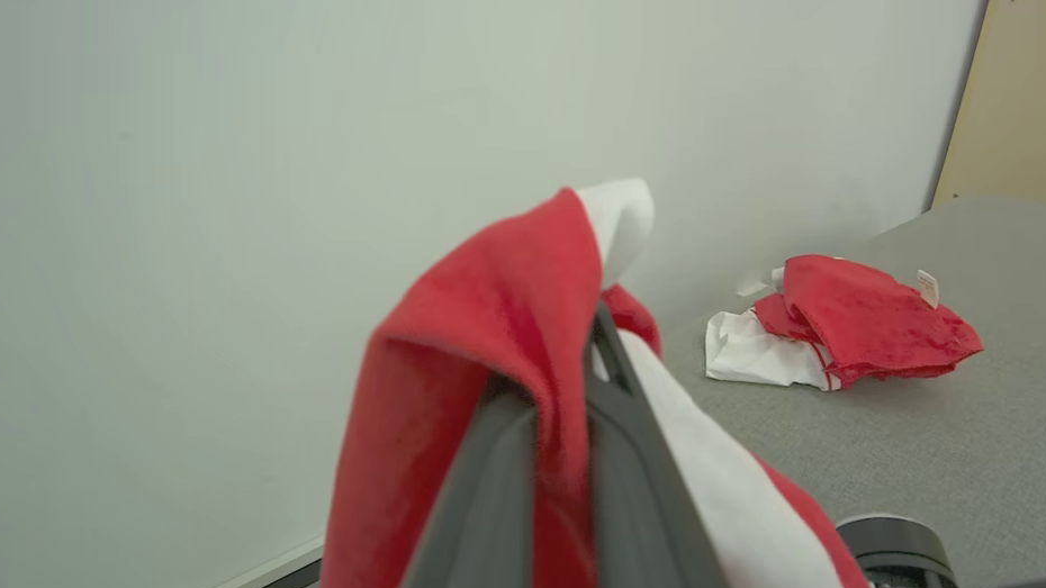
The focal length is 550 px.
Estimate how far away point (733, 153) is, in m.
0.986
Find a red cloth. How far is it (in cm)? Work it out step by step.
Pixel: (845, 308)
Endpoints: (785, 265), (934, 375)
Apparent size = sqrt((934 - 785)^2 + (375 - 265)^2) = 185 px
Actual size: about 18.2 cm
Distance = focal length * actual size / apparent size = 550 * 18.2 / 185 = 54.1 cm
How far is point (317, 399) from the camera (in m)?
0.665
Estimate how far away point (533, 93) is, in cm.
70.1
